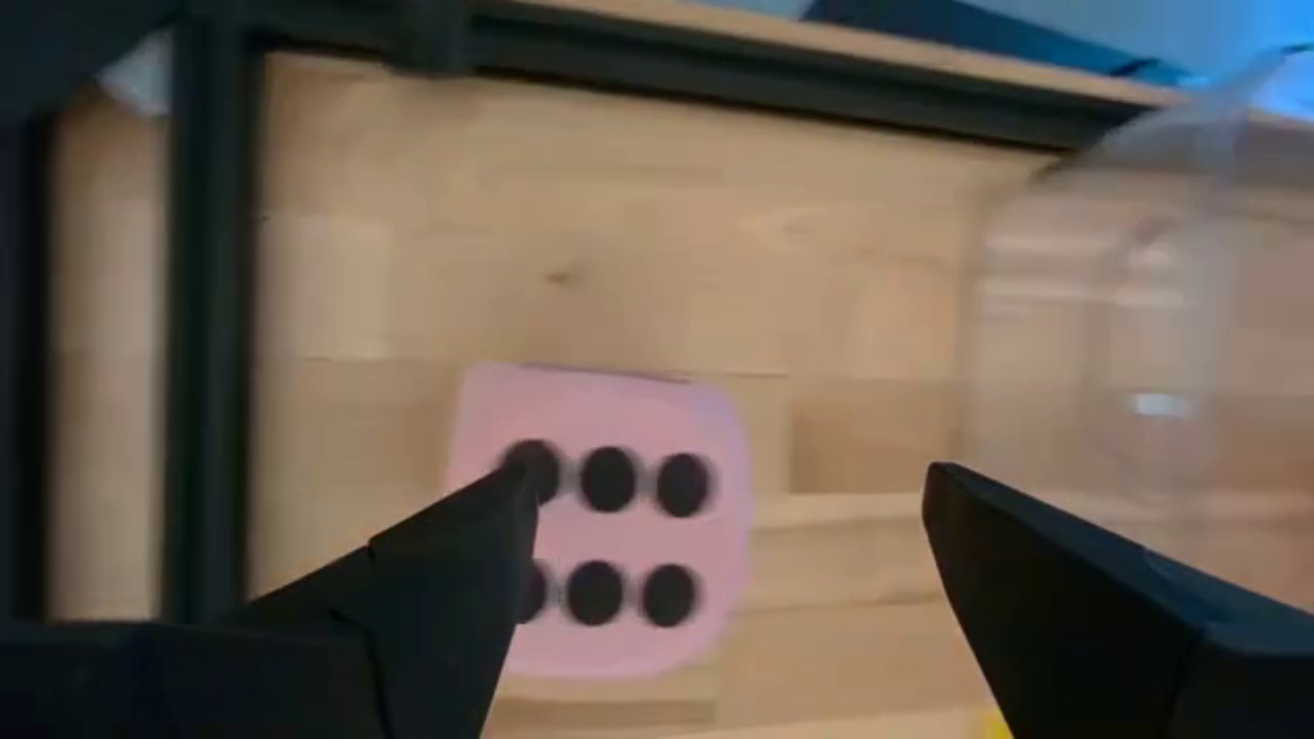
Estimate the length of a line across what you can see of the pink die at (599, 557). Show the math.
Actual span ≈ 11.5 cm
Edge pixels: (599, 372), (599, 676)
Span in pixels = 676 − 372 = 304 px
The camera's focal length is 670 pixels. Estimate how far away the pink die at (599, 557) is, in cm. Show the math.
Depth = focal length × actual span ÷ span in pixels = 670 × 11.5 ÷ 304 = 25.3 cm
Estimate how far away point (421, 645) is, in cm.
6.8
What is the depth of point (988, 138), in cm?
27.4
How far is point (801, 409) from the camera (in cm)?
26.3
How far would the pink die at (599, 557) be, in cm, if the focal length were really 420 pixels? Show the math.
Depth = focal length × actual span ÷ span in pixels = 420 × 11.5 ÷ 304 = 15.9 cm
